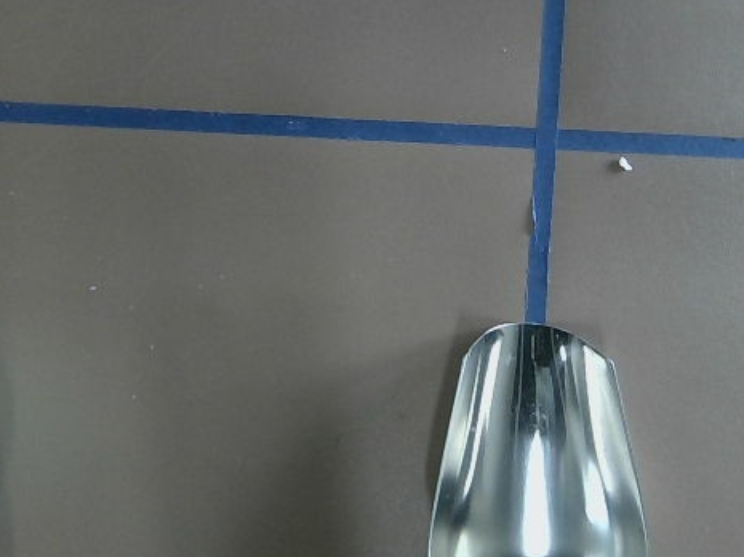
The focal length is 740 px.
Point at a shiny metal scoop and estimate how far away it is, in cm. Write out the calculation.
Location: (538, 536)
Opposite edges: (440, 474), (634, 474)
Span in pixels = 634 - 440 = 194 px
Real span ~ 8.9 cm
Distance from the camera = focal length * real span / span in pixels = 740 * 8.9 / 194 = 33.9 cm
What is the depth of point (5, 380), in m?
0.359
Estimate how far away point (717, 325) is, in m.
0.357
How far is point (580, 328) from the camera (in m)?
0.357
